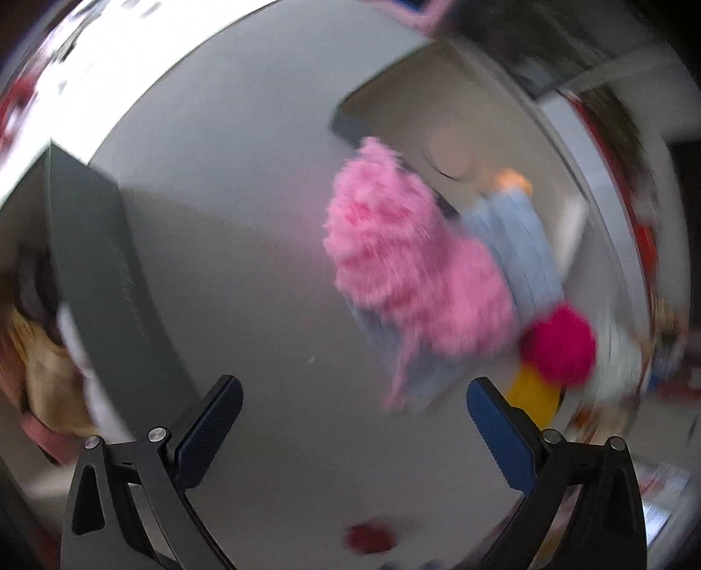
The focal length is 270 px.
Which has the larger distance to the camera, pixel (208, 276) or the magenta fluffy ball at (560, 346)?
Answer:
magenta fluffy ball at (560, 346)
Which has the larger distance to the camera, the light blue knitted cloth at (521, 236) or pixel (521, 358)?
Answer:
pixel (521, 358)
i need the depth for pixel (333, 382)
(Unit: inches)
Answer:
8.0
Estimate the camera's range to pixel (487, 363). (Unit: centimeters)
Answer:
24.6
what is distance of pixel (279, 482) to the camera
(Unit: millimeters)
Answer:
195
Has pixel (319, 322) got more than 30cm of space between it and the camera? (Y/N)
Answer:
N
